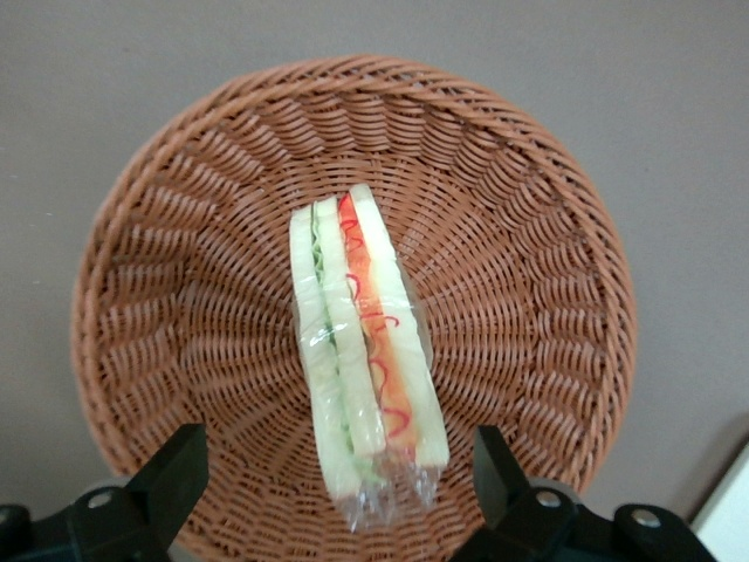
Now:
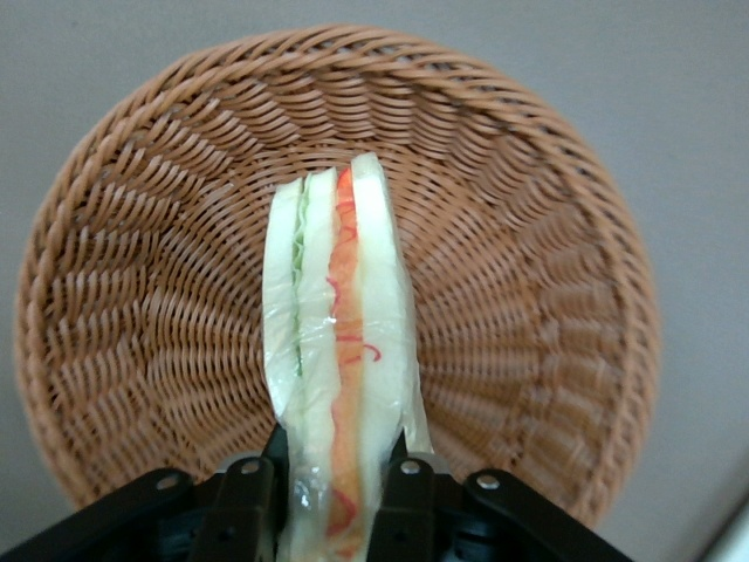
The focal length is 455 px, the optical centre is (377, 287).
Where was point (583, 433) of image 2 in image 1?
[571, 409]
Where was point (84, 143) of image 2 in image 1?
[144, 150]
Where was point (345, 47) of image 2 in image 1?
[370, 73]
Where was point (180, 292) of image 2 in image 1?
[214, 285]
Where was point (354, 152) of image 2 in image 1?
[371, 163]
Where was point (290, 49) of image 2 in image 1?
[323, 75]
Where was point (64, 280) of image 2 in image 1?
[117, 271]
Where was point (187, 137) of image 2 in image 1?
[229, 148]
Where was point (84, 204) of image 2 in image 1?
[139, 204]
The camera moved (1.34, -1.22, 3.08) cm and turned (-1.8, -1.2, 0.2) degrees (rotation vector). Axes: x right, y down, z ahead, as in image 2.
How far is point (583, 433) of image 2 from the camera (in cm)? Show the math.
Same point in image 1: (571, 409)
Lens distortion: small
With the camera's turn undone = (571, 409) rotated by (1.8, 1.2, -0.2) degrees = (581, 394)
Parallax in y = 394 − 433 = -39 px
Pixels from centre = 394 − 287 = 107 px
Depth = (focal length × move down − pixels from centre × move ahead) / parallax = (455 × (-1.22) − 107 × 3.08) / (-39) = (-555.1 − 329.56) / (-39) = -884.66 / (-39) = 22.7 cm
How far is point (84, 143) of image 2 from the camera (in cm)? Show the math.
Same point in image 1: (144, 150)
Lens distortion: small
With the camera's turn undone = (144, 150) rotated by (1.8, 1.2, -0.2) degrees = (153, 137)
Parallax in x = 153 − 84 = 69 px
Pixels from centre = 153 − 377 = -224 px
Depth = (focal length × move right − pixels from centre × move ahead) / parallax = (455 × 1.34 − (-224) × 3.08) / 69 = (609.7 − (-689.92)) / 69 = 1299.62 / 69 = 18.8 cm
